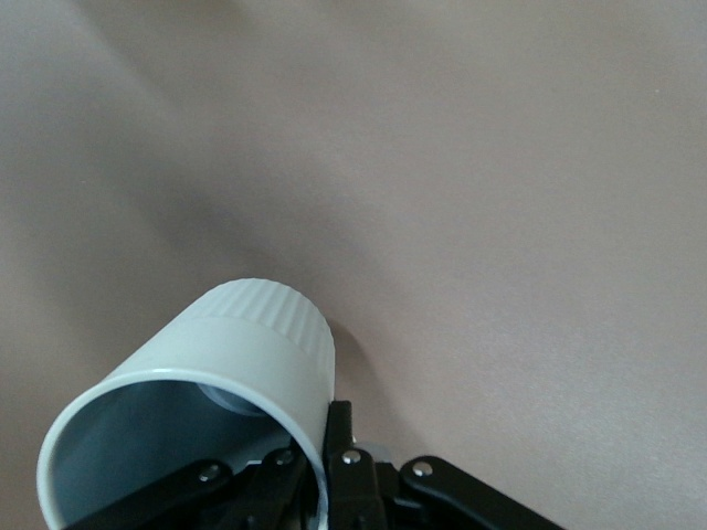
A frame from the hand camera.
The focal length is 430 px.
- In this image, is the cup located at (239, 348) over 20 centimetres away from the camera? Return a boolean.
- false
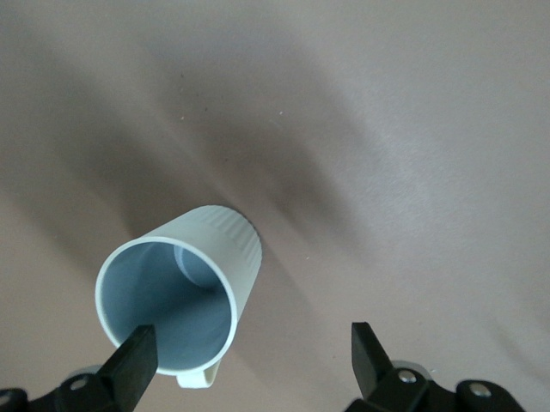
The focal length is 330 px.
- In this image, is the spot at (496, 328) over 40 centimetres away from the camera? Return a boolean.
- false
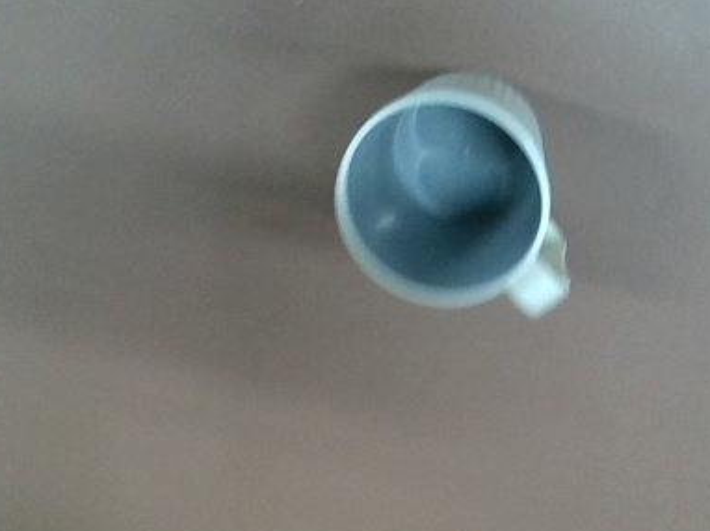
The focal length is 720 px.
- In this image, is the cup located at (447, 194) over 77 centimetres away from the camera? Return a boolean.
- false
